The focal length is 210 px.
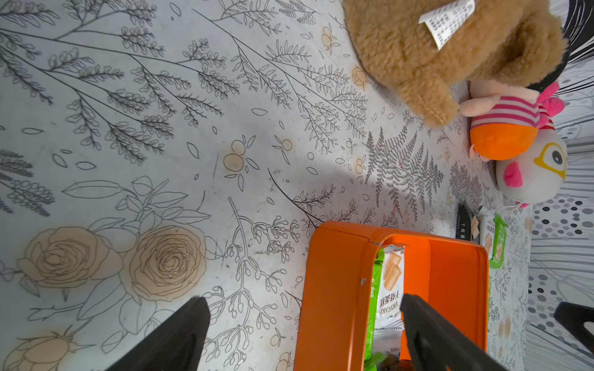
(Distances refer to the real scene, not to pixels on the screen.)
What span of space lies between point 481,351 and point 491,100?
35.5 cm

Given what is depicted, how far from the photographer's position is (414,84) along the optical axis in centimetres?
16.5

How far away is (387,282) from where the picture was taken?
0.19m

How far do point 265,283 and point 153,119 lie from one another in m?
0.12

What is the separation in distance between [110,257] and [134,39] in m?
0.11

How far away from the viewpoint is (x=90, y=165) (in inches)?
3.98

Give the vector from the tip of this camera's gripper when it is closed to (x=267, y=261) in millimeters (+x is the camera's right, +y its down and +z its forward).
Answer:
(-23, 0, 53)

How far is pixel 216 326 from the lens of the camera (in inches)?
5.10

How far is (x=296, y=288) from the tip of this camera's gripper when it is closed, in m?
0.07

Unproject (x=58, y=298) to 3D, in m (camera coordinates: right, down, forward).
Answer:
(-0.110, 0.048, 0.094)

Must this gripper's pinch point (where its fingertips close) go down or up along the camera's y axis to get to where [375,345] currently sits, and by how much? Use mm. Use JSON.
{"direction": "down", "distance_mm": 77}

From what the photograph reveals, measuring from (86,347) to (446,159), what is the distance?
381 millimetres

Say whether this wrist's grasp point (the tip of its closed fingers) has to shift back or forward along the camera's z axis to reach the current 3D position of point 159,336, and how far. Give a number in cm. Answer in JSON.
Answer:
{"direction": "back", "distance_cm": 2.1}

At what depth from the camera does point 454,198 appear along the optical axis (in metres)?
0.30

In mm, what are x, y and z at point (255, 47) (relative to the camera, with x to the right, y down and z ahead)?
(-32, -92, 147)

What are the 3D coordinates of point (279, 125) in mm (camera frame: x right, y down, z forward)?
(-15, -43, 157)

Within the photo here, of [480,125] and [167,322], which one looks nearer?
[167,322]

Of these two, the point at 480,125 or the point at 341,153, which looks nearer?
the point at 341,153

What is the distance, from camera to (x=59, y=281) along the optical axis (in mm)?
95

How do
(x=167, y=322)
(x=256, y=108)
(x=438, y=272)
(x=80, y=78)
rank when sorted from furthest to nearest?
(x=438, y=272), (x=256, y=108), (x=80, y=78), (x=167, y=322)

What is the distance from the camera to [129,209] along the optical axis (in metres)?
0.11

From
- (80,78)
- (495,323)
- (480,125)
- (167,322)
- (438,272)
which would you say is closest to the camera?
(167,322)

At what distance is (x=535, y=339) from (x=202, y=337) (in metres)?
0.82

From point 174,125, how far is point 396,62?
0.548 ft

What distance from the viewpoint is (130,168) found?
4.30 inches

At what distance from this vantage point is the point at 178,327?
8.2 cm
